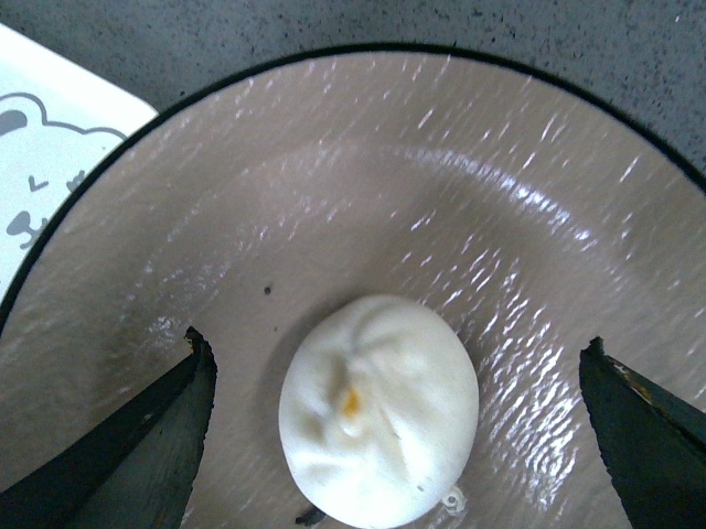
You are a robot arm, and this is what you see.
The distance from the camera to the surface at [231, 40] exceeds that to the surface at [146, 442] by 14 cm.
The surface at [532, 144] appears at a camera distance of 14 cm.
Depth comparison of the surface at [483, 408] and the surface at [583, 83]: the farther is the surface at [583, 83].
